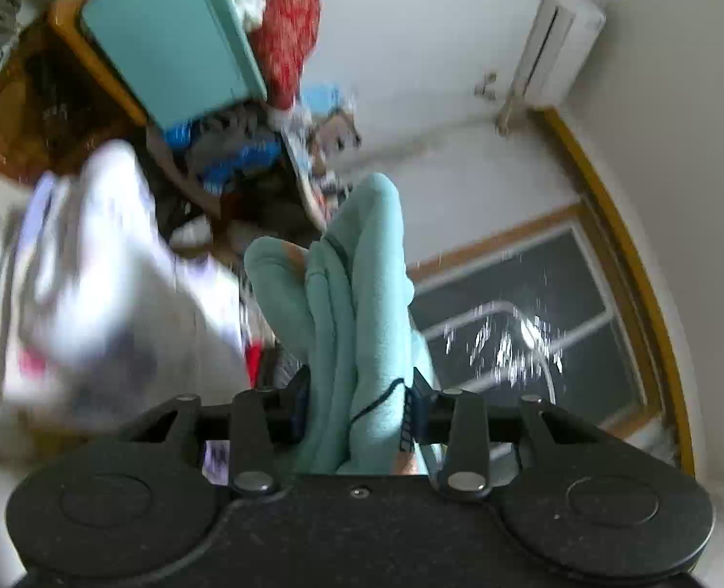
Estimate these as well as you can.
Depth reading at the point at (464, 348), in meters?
1.93 meters
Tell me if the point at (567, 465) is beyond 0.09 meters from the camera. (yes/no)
no
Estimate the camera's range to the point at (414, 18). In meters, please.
1.14 meters
